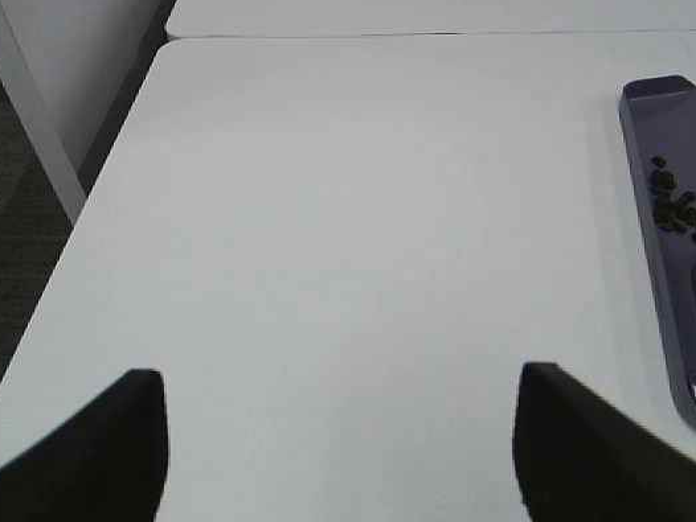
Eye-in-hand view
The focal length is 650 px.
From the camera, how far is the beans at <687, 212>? 48.5 cm from the camera.
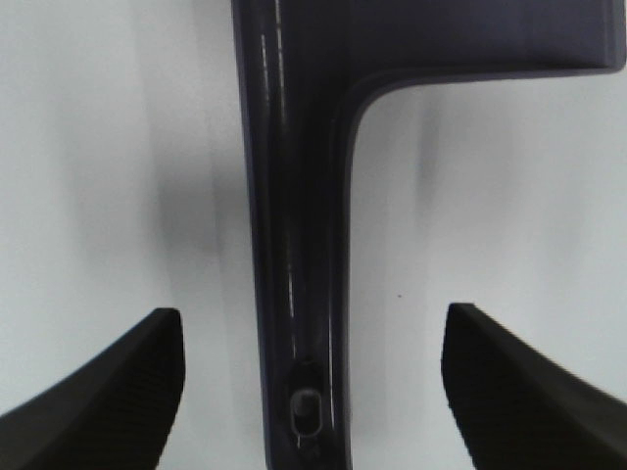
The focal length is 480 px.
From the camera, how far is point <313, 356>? 17.0 cm from the camera.
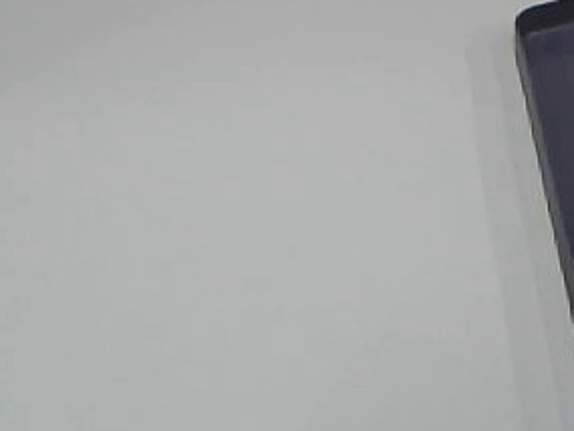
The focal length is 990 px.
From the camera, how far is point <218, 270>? 48.7 cm from the camera.
